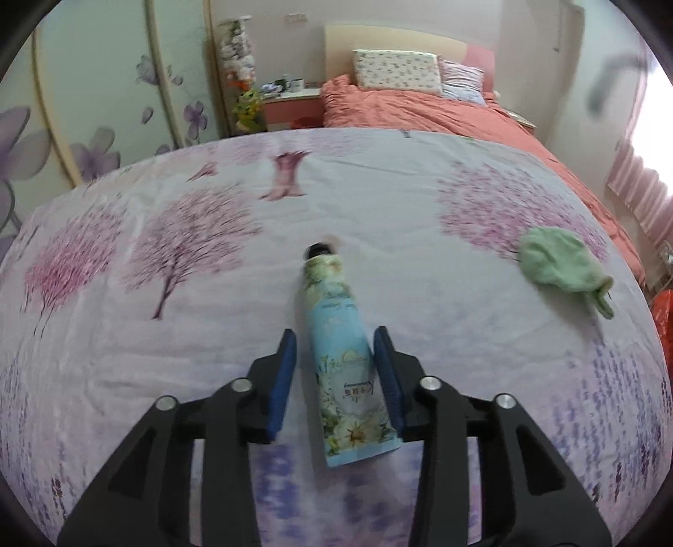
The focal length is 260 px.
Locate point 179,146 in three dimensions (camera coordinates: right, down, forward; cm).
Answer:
(-90.9, -75.4, 117.9)

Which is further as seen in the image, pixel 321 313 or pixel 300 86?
pixel 300 86

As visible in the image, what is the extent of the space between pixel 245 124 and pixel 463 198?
80.10 inches

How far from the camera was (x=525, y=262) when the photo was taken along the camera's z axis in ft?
0.529

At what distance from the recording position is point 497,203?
21.8 centimetres

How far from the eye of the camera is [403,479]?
3.51 inches

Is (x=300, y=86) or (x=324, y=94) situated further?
(x=300, y=86)

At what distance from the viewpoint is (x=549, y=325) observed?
134mm

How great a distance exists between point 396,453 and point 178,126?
1658 millimetres

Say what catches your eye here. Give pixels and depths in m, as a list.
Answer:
- pale blue floral tube [343, 345]: 0.110 m
- floral bedsheet [169, 295]: 0.152 m
- crumpled green cloth [557, 261]: 0.140 m

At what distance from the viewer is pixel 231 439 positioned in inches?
1.99

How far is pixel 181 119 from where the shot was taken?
3.663 ft

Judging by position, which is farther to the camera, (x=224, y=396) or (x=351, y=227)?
(x=351, y=227)

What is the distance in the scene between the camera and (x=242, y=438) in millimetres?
55

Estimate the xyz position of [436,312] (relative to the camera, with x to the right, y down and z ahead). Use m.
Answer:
(0.060, 0.022, 0.145)

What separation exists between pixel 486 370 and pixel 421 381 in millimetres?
76

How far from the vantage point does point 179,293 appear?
0.152m

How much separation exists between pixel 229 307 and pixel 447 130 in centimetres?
130.3
